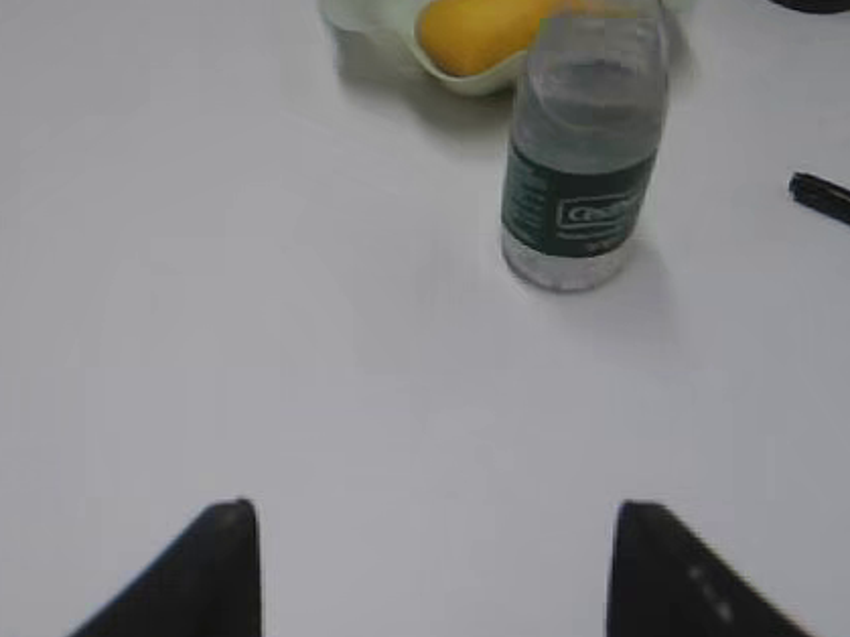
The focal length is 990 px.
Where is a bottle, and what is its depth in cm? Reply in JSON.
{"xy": [593, 88], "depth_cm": 36.8}
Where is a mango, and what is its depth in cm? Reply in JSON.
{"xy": [475, 27], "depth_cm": 50.3}
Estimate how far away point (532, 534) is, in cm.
37.7
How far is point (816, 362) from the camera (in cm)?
43.0
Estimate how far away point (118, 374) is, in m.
0.421
